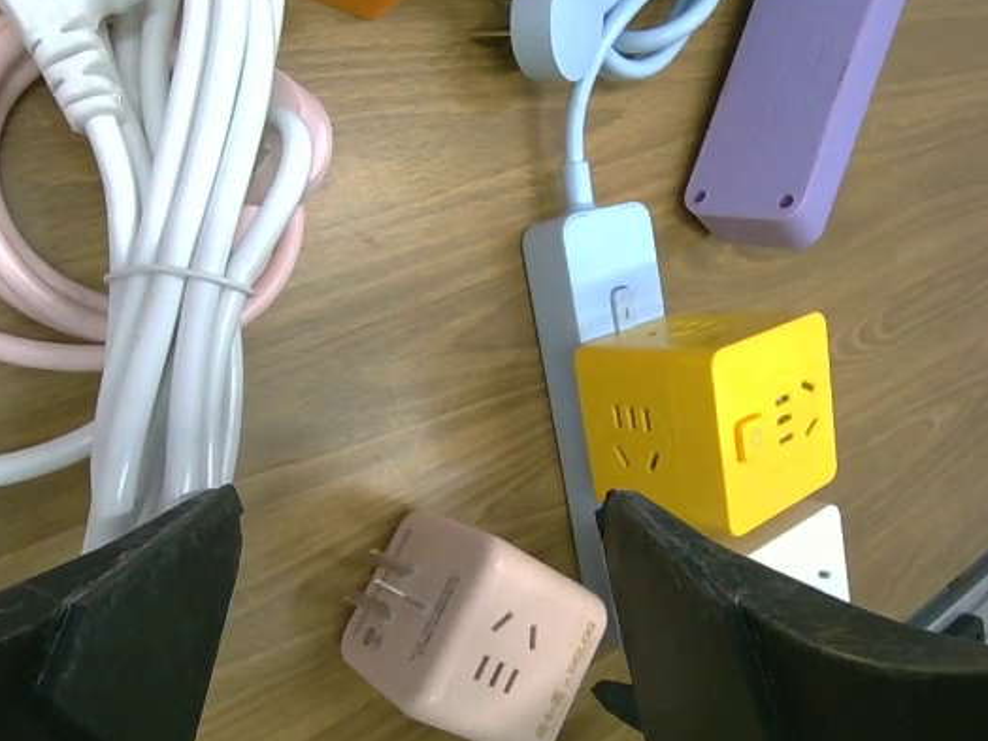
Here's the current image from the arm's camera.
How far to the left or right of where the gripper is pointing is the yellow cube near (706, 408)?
Right 81 millimetres.
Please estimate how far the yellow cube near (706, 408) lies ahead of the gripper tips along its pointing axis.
57 millimetres.
